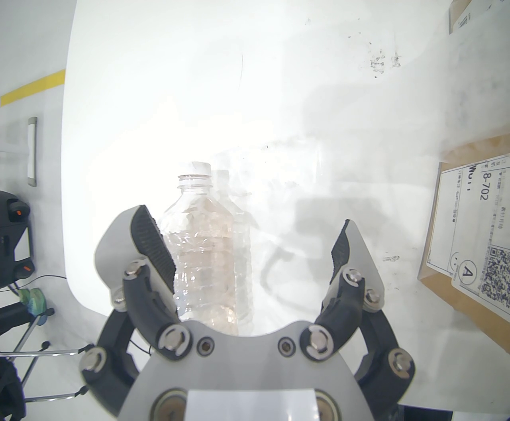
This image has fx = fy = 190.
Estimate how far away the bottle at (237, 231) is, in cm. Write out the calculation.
Actual size ~ 16.3 cm
Edges: (227, 170), (252, 320)
Apparent size = sqrt((252 - 227)**2 + (320 - 170)**2) = 152 px
Depth = focal length * actual size / apparent size = 190 * 16.3 / 152 = 20.4 cm
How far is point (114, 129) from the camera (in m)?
0.23
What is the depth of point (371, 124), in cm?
15.7
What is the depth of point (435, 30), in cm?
13.3
